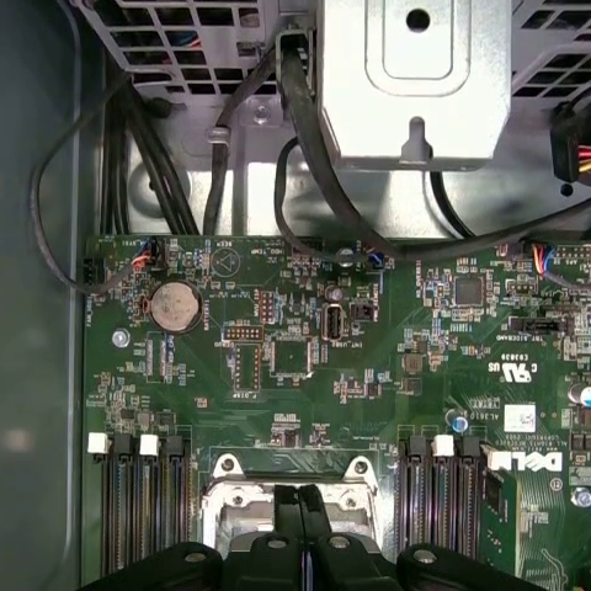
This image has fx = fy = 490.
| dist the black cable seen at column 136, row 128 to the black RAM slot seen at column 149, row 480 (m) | 0.152 |
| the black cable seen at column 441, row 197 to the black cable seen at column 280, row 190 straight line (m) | 0.069 |
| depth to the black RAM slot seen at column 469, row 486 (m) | 0.199 |
